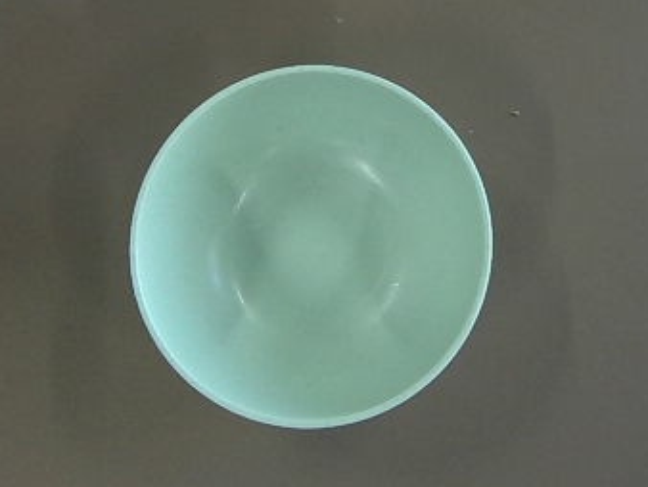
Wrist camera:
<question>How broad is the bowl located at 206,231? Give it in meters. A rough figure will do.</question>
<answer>about 0.13 m</answer>
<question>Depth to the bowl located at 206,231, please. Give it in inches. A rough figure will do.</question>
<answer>about 14 in</answer>
